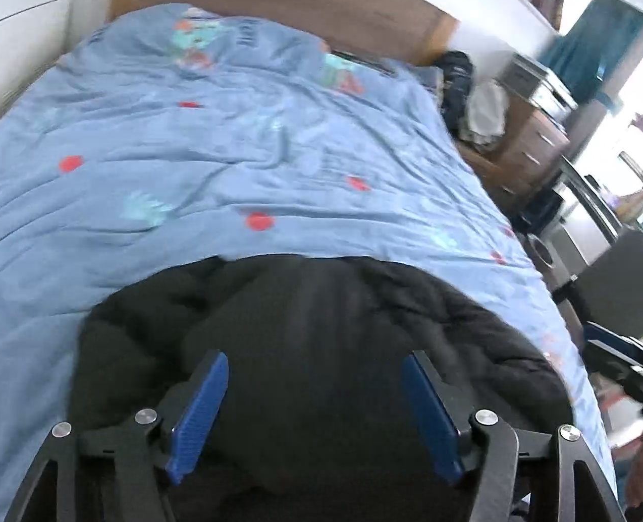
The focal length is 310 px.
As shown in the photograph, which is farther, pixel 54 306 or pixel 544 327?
pixel 544 327

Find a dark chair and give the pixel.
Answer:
(627, 278)

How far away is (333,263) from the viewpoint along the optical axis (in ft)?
0.970

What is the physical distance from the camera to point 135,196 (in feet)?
1.237

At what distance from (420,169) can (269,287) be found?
2.194 ft

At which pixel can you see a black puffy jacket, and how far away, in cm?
[319,333], 23.1 cm

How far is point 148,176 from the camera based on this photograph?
0.410 meters

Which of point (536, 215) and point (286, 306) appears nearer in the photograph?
point (286, 306)

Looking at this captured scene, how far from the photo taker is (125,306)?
0.237m

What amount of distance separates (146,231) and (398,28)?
1.482m

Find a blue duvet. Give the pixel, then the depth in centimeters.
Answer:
(208, 172), 46.6 centimeters

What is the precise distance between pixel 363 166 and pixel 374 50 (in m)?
1.004

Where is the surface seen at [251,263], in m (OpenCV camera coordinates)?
(-0.063, 0.002, 0.276)

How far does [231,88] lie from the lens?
2.346ft

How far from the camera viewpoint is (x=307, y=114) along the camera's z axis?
74.2cm

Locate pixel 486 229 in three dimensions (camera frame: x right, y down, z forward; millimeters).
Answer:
(448, -89, 751)

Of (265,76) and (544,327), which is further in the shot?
(265,76)

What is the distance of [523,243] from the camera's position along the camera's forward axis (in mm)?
1552

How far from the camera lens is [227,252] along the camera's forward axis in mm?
376

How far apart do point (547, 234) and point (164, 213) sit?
2.140 meters
